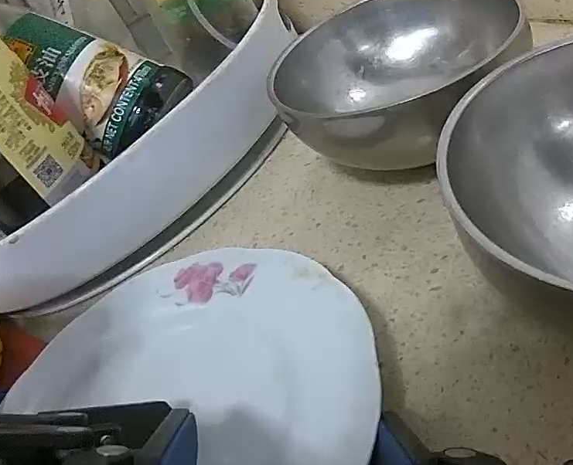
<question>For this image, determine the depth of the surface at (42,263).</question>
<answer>10.7 in</answer>
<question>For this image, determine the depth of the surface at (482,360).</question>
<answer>6.8 in</answer>
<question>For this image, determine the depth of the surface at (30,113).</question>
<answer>9.7 in</answer>
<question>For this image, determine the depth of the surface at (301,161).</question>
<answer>11.9 in</answer>
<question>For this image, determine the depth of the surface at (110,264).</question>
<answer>11.1 in</answer>
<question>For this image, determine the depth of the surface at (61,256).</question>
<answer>10.7 in</answer>
